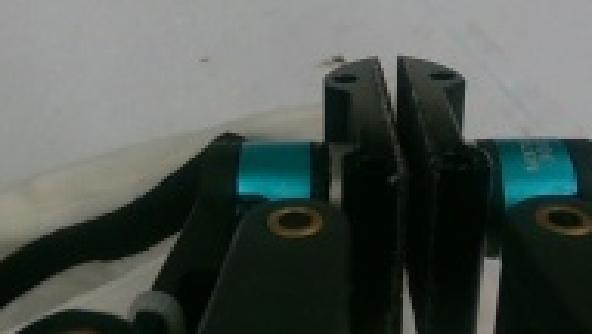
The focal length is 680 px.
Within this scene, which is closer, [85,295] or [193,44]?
[85,295]

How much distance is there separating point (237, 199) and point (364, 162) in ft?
0.057

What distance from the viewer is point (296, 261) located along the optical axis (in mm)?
69

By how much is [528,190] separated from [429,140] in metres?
0.014

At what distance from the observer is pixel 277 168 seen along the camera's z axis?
0.298 feet

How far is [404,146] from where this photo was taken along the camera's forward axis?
0.100 metres

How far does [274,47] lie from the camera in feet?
0.740

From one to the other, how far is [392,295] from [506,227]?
20mm

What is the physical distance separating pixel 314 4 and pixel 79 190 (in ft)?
0.333

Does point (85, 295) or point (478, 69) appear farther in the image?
point (478, 69)

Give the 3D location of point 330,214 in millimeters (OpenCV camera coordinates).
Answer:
(4, 5, 76)

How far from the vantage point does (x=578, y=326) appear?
0.060m

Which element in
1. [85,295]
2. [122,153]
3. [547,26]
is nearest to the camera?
[85,295]

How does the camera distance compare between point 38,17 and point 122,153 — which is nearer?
point 122,153

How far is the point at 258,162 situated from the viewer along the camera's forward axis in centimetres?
9.2

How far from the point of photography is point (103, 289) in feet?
0.587

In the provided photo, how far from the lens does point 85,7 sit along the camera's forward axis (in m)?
0.238

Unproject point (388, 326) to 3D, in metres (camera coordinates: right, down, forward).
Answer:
(0.012, 0.021, 0.090)

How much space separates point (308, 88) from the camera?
217 millimetres

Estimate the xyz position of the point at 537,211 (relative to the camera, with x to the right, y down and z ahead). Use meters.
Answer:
(0.027, 0.005, 0.075)

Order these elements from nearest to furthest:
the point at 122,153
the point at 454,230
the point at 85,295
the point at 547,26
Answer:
1. the point at 454,230
2. the point at 85,295
3. the point at 122,153
4. the point at 547,26

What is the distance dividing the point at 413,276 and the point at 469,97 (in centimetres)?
13.1
